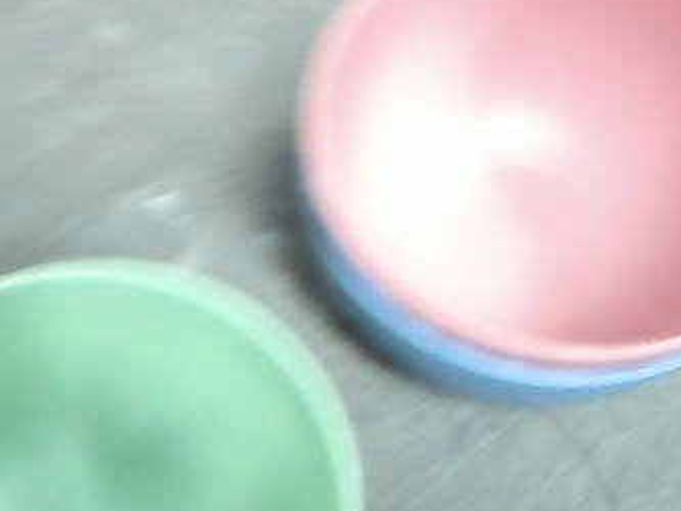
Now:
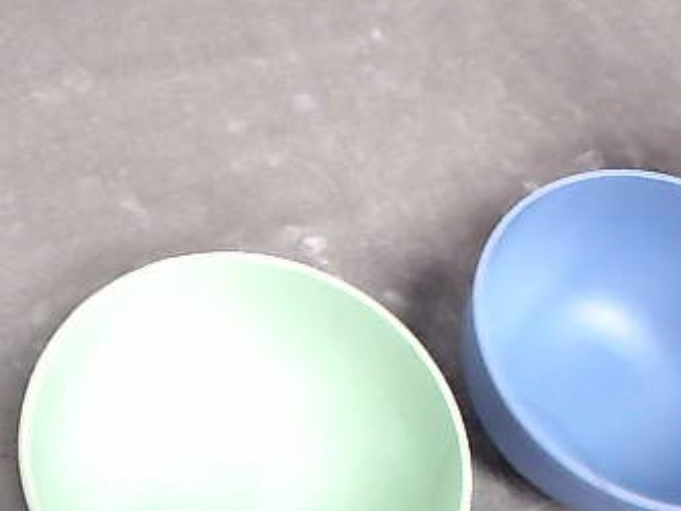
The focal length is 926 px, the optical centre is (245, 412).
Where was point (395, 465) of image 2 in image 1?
[279, 464]
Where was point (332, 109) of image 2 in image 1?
[153, 30]
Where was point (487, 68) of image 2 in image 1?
out of view
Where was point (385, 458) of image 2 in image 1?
[268, 458]
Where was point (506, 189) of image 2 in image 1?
hidden
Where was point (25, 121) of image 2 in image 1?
out of view
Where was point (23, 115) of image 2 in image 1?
out of view
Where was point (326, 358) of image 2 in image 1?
[173, 357]
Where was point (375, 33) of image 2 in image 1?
out of view
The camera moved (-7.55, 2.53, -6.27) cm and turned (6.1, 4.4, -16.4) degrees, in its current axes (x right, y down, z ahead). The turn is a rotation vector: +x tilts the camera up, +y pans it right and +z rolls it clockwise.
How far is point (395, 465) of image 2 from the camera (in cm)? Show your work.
Same point in image 1: (279, 464)
Lens distortion: small
Without the rotation = (279, 464) rotated by (-6.1, -4.4, 16.4) degrees = (178, 560)
Parallax in x = 178 − 395 = -217 px
Pixels from centre = 178 − 245 = -67 px
Depth = (focal length × move right − pixels from centre × move ahead) ÷ parallax = (926 × (-7.55) − (-67) × (-6.27)) ÷ (-217) = (-6991.3 − 420.09) ÷ (-217) = -7411.39 ÷ (-217) = 34.2 cm
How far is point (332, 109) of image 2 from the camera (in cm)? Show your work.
Same point in image 1: (153, 30)
Lens distortion: small
Without the rotation = (153, 30) rotated by (-6.1, -4.4, 16.4) degrees = (181, 118)
Parallax in x = 181 − 332 = -151 px
Pixels from centre = 181 − 245 = -64 px
Depth = (focal length × move right − pixels from centre × move ahead) ÷ parallax = (926 × (-7.55) − (-64) × (-6.27)) ÷ (-151) = (-6991.3 − 401.28) ÷ (-151) = -7392.58 ÷ (-151) = 49.0 cm
